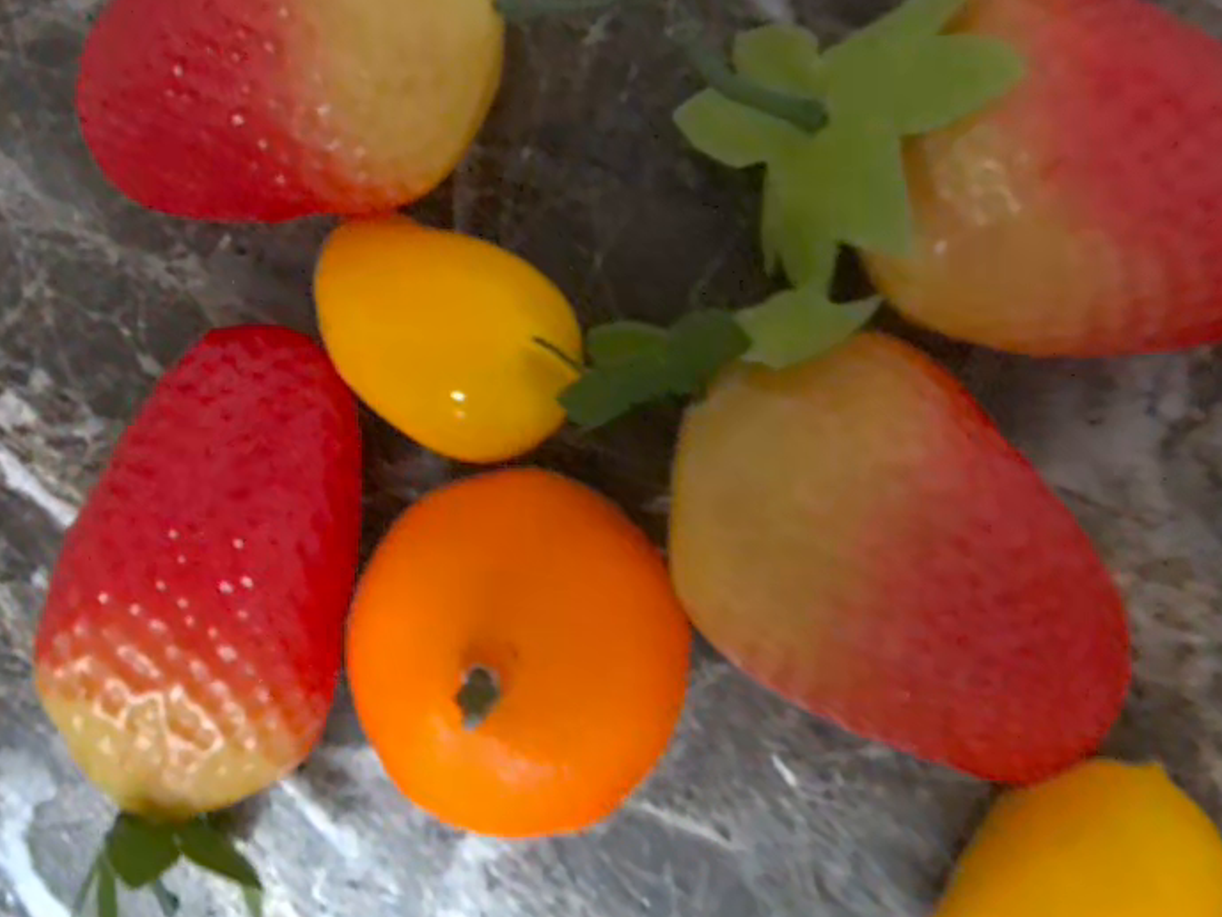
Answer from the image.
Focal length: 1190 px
(1) Is the strawberry near x=894, y=579 narrow enough for gripper fingers that max out at 7 cm?
a) No
b) Yes
Solution: b
(2) When the free tangerine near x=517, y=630 is moved to the strawberry near x=894, y=579, does it go right or left in the photo?
a) right
b) left
Solution: a
(3) Does the free tangerine span more than 10 cm in width?
a) Yes
b) No
Solution: b
